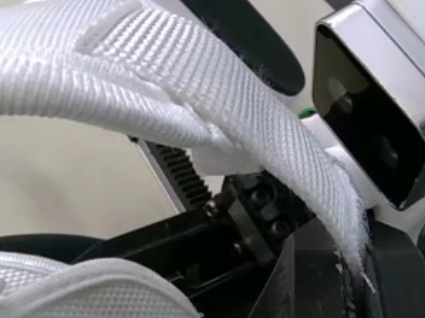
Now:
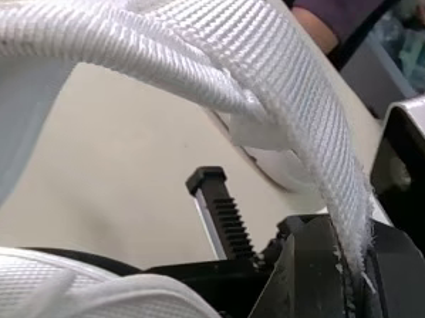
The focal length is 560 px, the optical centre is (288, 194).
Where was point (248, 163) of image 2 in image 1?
hidden
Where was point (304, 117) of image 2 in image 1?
moved
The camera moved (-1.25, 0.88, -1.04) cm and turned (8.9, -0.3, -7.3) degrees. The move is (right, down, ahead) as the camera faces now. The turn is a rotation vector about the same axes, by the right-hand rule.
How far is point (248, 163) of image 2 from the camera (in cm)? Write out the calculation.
In image 1: hidden, so can't triangulate
Depth by eye ≈ 33.5 cm
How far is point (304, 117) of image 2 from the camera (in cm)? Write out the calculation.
In image 1: it moved, so can't triangulate
Depth by eye ≈ 7.5 cm
